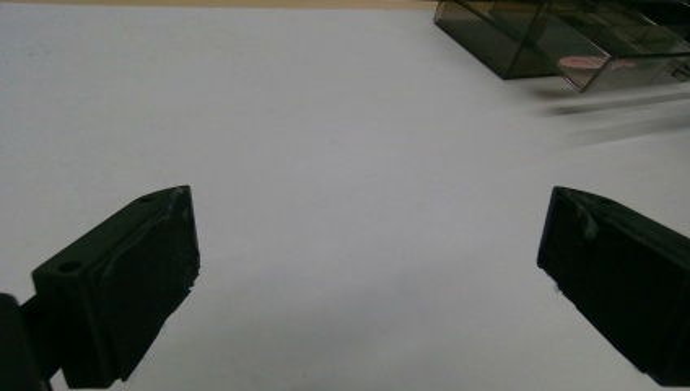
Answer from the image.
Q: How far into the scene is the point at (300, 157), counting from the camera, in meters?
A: Approximately 0.217 meters.
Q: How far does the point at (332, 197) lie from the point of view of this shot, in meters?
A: Maybe 0.198 meters.
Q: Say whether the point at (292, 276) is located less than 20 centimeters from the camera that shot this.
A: Yes
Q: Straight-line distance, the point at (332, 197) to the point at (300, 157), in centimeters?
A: 3.8 centimeters or so.
